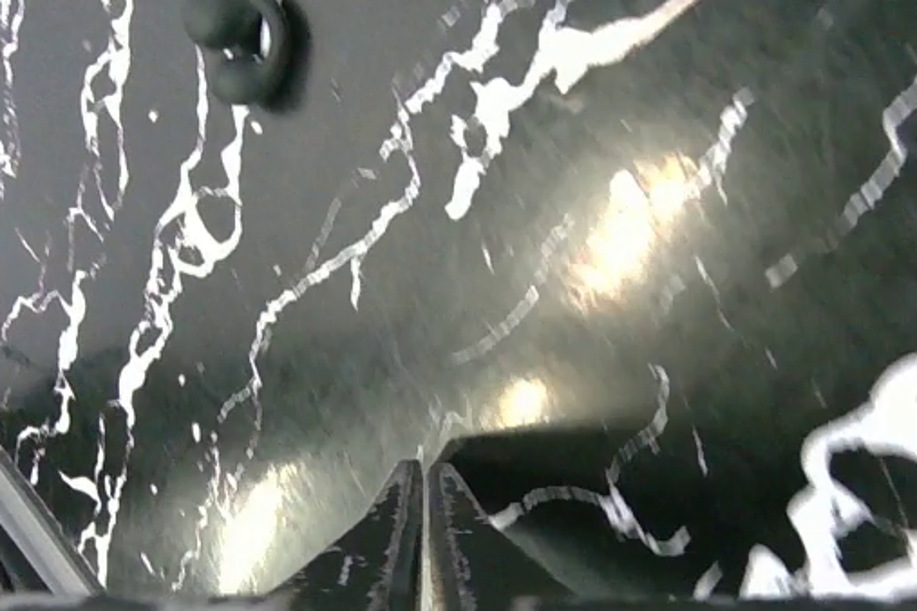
How far do the fingertips need to slide left or right to match up with the small black curved earbud?
(a) left: 1.7in
(b) right: 1.7in
Answer:
a
How far does the hand need to go straight ahead to be even with the small black curved earbud?
(a) 8.9in
(b) 5.5in
(c) 3.4in
(d) 2.1in
Answer:
c
